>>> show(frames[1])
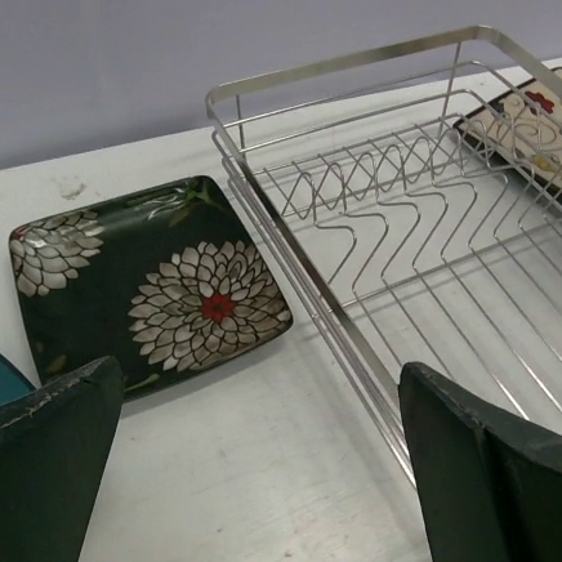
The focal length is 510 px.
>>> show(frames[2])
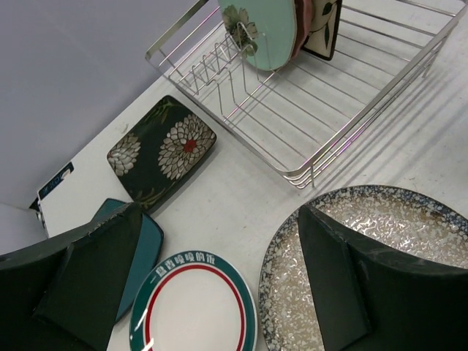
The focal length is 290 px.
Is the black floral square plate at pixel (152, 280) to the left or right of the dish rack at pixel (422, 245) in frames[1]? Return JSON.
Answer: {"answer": "left"}
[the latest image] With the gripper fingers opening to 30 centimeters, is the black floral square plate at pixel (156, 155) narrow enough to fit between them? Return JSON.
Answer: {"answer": true}
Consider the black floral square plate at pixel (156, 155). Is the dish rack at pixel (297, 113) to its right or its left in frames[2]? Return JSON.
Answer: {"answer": "right"}
